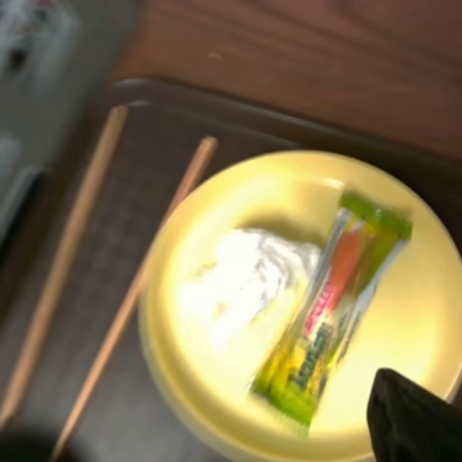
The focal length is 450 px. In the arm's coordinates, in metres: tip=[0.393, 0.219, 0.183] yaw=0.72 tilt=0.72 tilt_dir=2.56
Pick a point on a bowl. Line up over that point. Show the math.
Bowl: at (275, 193)
Where the gripper would land: (243, 378)
Error right in the picture ≈ 0.024 m
Error up in the picture ≈ 0.116 m
Picture right, in the arm's axes = (cos(yaw), sin(yaw)) = (cos(0.72), sin(0.72)) = (0.752, 0.659)
Picture up, in the arm's axes = (-sin(yaw), cos(yaw)) = (-0.659, 0.752)
Move = error right × picture right + error up × picture up = 0.024 × (0.752, 0.659) + 0.116 × (-0.659, 0.752) = (-0.058, 0.103) m
Goal = tip + move = (0.393, 0.219) + (-0.058, 0.103) = (0.335, 0.322) m
Distance to move = √((-0.058)² + 0.103²) = 0.118 m
Lined up to begin with (within 0.02 m)? 0.118 ≥ 0.02, so no
